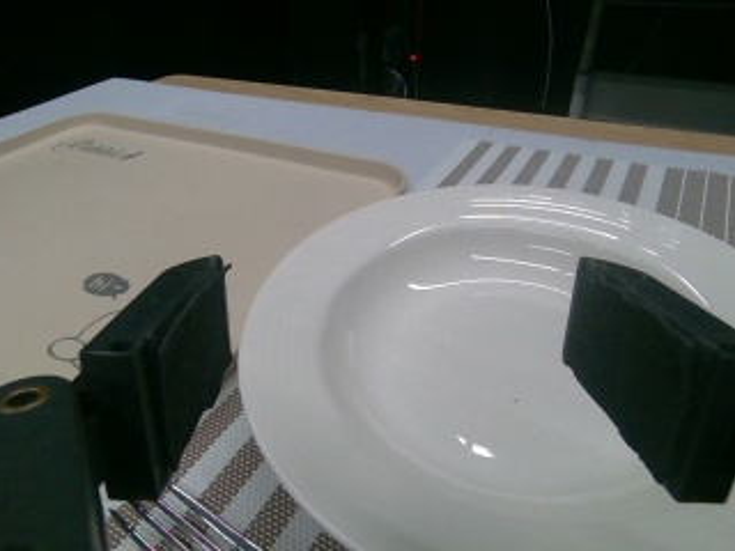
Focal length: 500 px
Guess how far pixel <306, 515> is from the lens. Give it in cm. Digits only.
16.8
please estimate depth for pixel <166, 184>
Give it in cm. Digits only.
37.4
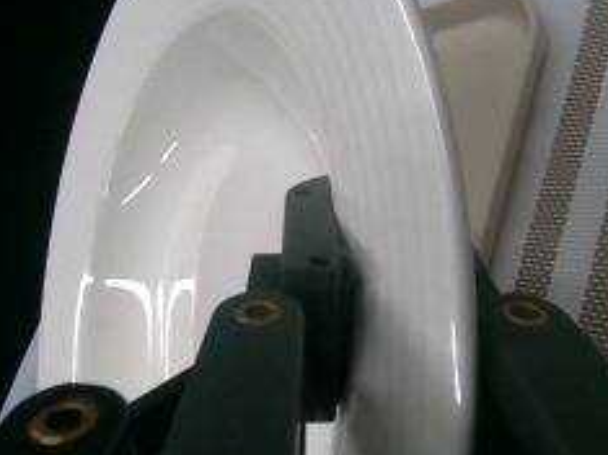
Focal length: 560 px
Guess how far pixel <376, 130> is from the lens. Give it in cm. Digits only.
8.1
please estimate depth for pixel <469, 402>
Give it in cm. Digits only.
6.6
